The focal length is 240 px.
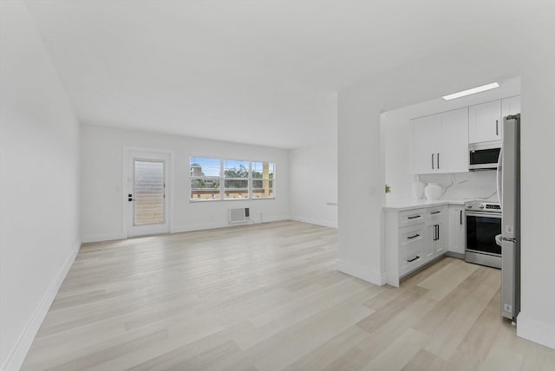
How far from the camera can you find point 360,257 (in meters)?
2.99

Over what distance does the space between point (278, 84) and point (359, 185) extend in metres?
1.62

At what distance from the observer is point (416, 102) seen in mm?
2521

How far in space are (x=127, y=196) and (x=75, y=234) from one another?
137cm

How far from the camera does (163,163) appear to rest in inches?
230

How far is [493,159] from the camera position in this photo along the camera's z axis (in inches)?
136

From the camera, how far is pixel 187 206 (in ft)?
20.1

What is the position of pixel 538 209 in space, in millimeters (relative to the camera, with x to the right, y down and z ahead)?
(1930, 176, 1756)

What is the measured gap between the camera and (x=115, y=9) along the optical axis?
5.58 feet

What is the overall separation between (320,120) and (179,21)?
320cm

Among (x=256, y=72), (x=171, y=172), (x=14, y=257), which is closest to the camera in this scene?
(x=14, y=257)

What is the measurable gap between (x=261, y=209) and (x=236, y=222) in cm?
99

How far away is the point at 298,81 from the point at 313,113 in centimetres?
133

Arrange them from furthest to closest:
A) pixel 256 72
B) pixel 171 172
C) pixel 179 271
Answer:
1. pixel 171 172
2. pixel 179 271
3. pixel 256 72

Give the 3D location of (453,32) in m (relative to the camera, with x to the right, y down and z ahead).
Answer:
(1.45, -1.26, 1.96)

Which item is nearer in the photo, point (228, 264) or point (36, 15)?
point (36, 15)

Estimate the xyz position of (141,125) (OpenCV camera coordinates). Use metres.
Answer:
(-2.82, -1.25, 4.94)

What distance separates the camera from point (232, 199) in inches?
274

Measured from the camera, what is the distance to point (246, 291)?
2.64 meters

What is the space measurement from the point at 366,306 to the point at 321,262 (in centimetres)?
134

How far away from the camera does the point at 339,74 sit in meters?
2.70

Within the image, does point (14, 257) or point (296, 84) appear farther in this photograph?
point (296, 84)

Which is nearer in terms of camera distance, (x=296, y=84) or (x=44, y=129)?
(x=44, y=129)
